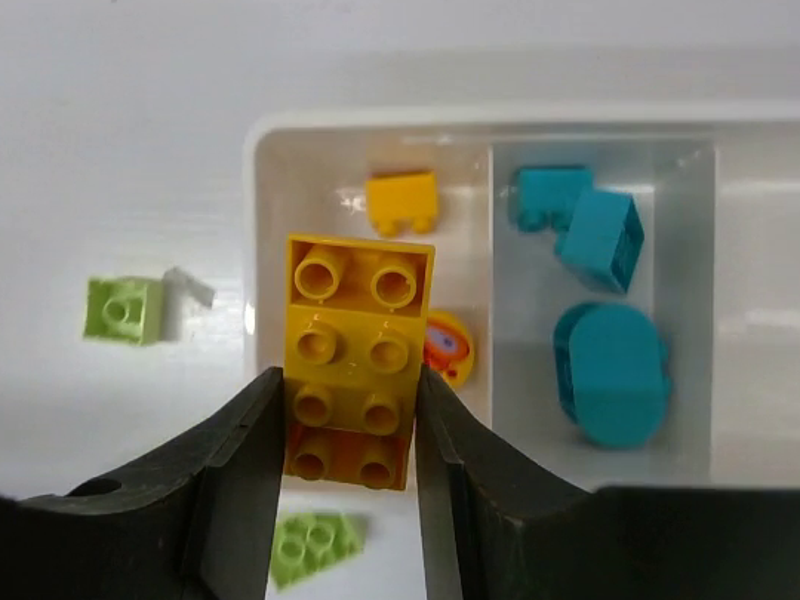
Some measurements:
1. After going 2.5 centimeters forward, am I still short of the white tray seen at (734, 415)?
yes
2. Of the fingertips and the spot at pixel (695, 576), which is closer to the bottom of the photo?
The spot at pixel (695, 576) is closer to the bottom edge than the fingertips.
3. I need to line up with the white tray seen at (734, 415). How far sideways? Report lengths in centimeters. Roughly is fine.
Around 18 centimeters right.
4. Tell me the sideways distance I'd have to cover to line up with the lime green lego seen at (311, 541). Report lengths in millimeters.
24 millimeters left to line up with the lime green lego seen at (311, 541).
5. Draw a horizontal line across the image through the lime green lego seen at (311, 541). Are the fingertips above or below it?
In the image, the fingertips are above the lime green lego seen at (311, 541).
